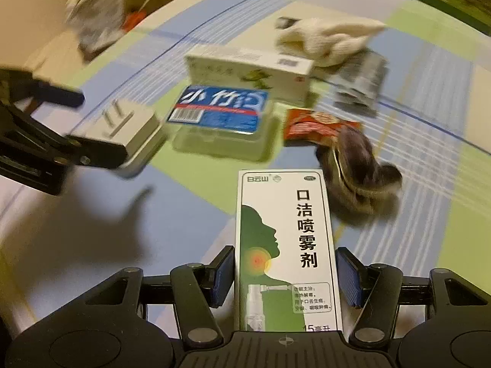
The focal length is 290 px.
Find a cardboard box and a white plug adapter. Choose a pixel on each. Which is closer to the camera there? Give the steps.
Cardboard box: at (287, 290), depth ≈ 11.9 cm
White plug adapter: at (126, 123), depth ≈ 20.6 cm
Comparison: 11.9 < 20.6
Closer: cardboard box
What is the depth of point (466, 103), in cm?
26.7
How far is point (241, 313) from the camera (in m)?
0.114
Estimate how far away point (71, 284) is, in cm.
16.0
